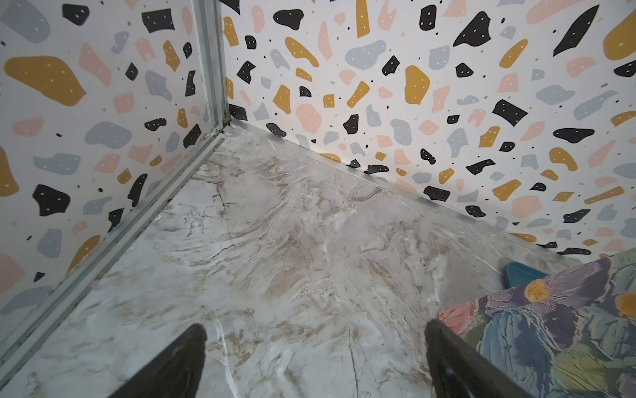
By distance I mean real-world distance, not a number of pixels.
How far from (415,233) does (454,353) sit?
39.8 cm

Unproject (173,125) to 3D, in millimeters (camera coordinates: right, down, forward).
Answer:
(-262, -146, 412)

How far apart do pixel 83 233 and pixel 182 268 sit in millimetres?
156

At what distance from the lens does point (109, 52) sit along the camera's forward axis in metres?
0.273

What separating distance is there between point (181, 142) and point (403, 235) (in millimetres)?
474

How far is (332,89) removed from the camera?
1.389ft

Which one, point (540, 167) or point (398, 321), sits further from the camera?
point (540, 167)

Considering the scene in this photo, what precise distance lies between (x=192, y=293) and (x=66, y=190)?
0.197 meters

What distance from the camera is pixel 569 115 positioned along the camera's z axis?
1.152 ft

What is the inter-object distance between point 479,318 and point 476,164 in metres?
0.299

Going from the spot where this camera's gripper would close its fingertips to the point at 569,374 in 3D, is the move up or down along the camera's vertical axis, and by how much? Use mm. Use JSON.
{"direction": "down", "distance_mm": 69}

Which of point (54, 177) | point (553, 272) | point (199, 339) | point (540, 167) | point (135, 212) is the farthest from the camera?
point (553, 272)

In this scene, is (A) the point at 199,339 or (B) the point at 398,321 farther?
(B) the point at 398,321

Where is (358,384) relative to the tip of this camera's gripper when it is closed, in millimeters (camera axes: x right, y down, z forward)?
(56, 156, 188)

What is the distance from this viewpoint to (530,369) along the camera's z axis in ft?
0.653

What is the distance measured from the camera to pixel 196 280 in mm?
306

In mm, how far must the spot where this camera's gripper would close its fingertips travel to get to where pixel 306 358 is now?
229

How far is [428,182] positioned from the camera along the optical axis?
1.668 feet

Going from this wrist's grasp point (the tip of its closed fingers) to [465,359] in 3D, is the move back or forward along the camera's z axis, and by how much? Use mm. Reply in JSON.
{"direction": "back", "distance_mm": 24}

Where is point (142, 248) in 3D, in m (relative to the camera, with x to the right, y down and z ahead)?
(-0.242, 0.050, 0.312)

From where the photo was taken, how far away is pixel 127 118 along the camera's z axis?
322 mm

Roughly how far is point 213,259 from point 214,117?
12.79 inches

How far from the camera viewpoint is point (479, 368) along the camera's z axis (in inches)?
2.63

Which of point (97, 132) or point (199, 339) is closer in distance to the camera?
point (199, 339)

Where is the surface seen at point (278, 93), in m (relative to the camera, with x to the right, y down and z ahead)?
(-0.074, -0.224, 0.457)

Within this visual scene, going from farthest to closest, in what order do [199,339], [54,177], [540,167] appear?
[540,167] > [54,177] > [199,339]

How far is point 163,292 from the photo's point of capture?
0.289 meters
